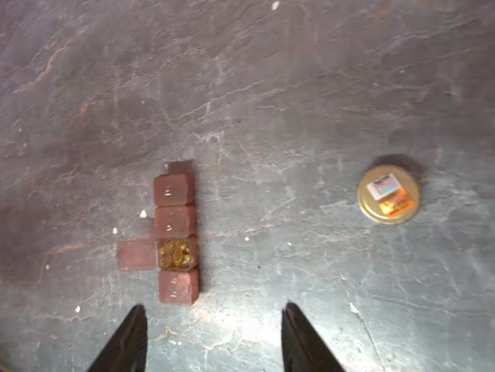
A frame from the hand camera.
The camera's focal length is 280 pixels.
### Would the gold cap at [387, 196] sit on the right once the photo is rotated through 180 degrees?
No

### Are both of these false from the camera's view: 'the gold cap at [387, 196] is right of the gripper' and 'the gripper is left of the gold cap at [387, 196]'?
No

